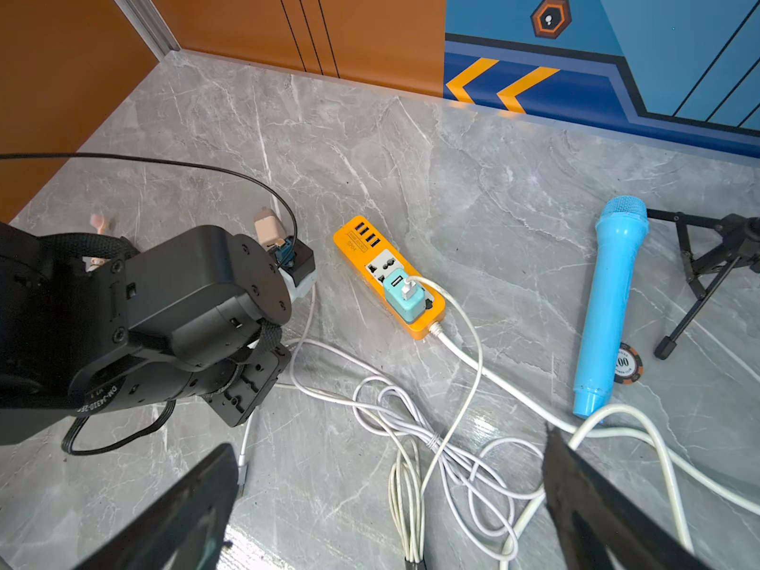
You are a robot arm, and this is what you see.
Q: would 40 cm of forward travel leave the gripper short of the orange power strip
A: No.
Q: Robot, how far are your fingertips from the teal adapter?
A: 21.0 cm.
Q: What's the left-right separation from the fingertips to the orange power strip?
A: 3.6 cm left.
